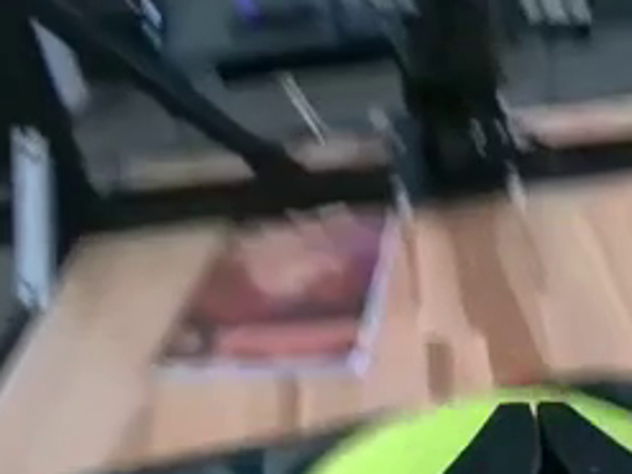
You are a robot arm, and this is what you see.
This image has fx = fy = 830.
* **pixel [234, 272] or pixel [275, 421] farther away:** pixel [234, 272]
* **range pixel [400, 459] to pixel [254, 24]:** 80.6 cm
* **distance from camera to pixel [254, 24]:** 116.0 cm
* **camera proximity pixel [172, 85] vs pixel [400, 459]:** pixel [400, 459]
